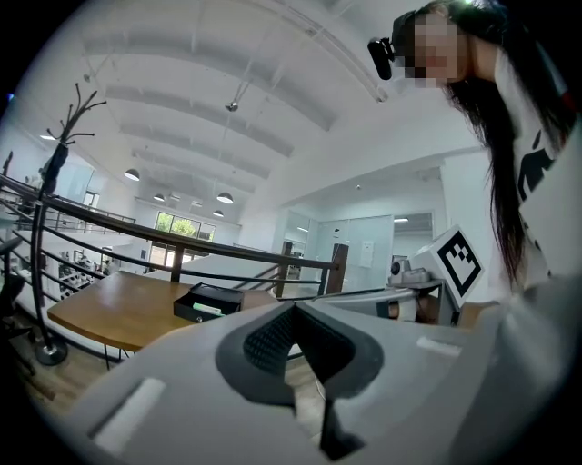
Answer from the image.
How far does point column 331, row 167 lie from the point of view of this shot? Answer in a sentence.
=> I'd say 205cm.
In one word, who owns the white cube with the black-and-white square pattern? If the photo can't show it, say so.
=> Unknown
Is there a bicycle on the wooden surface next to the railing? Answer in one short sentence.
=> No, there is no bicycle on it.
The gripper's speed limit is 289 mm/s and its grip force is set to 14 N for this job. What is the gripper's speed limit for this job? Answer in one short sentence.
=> The gripper's speed limit is 289 mm/s.
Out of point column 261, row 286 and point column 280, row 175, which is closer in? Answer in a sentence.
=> The nearer one is point column 261, row 286.
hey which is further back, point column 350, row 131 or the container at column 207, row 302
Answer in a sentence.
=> I think point column 350, row 131.
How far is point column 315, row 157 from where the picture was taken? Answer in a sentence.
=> The camera is 249cm from point column 315, row 157.
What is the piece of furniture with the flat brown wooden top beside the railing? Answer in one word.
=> Table
